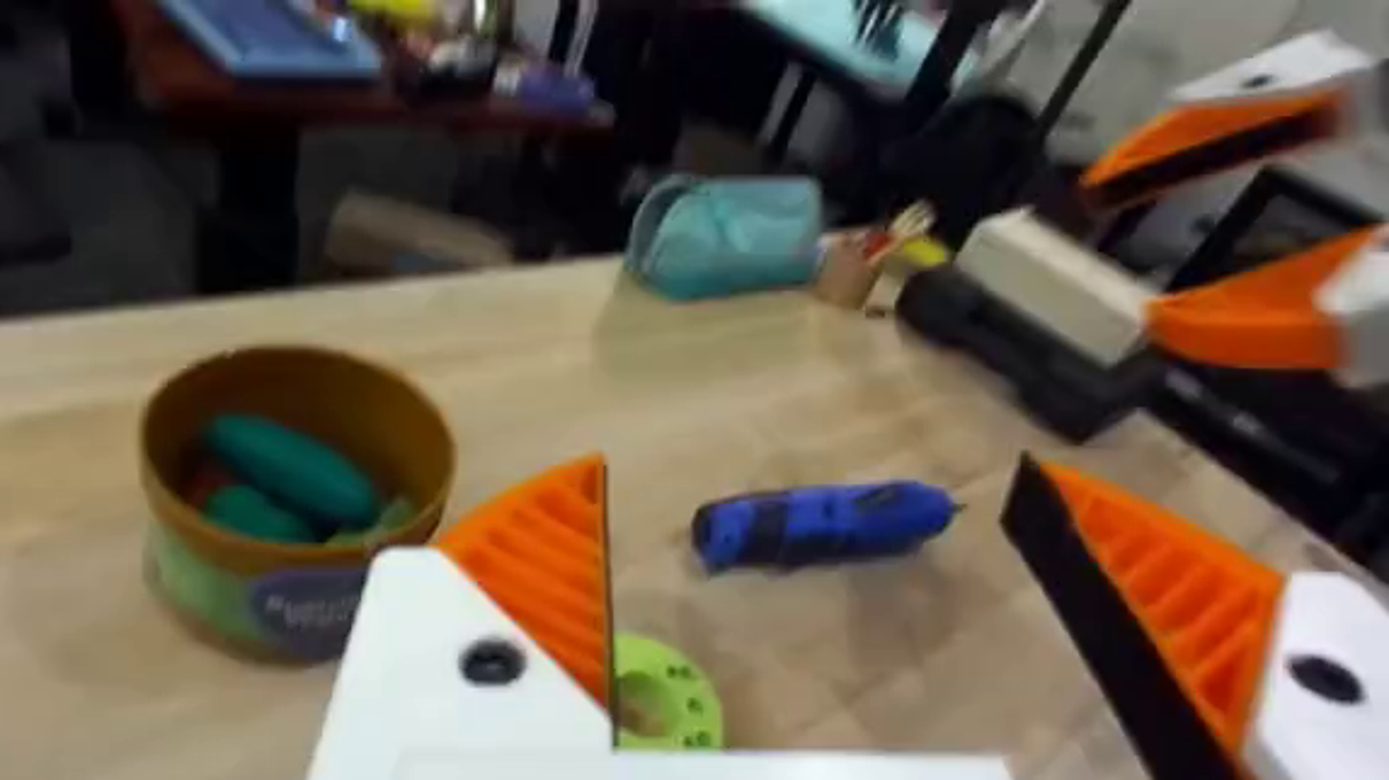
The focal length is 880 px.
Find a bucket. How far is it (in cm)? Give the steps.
Position in the image: (294, 495)
Opposite edges: (298, 347), (298, 657)
Size in pixels = 657 - 347 = 310 px
True size ≈ 15.3 cm
Distance = focal length · true size / size in pixels = 880 · 15.3 / 310 = 43.4 cm
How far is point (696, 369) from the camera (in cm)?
72.5
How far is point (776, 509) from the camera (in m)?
0.55
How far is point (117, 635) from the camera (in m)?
0.40
